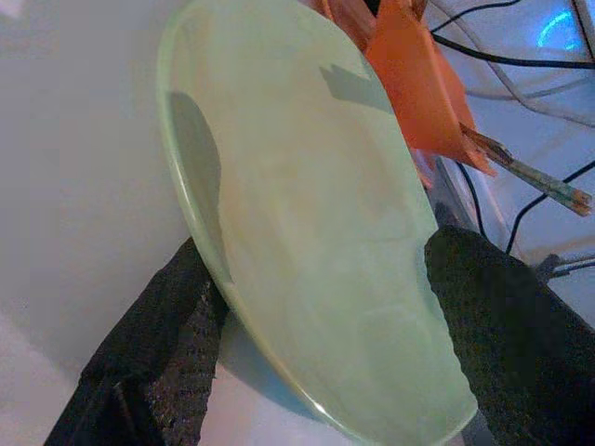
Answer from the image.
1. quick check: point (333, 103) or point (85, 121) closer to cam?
Point (85, 121) sits closer.
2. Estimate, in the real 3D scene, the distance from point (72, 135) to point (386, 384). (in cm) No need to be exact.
About 13 cm.
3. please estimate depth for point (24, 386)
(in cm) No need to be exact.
It's about 8 cm away.
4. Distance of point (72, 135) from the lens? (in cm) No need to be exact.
It's 10 cm away.
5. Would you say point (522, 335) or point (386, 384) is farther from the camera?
Farther: point (386, 384)
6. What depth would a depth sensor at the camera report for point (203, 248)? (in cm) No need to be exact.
Around 8 cm.
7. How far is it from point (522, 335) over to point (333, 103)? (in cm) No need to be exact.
18 cm
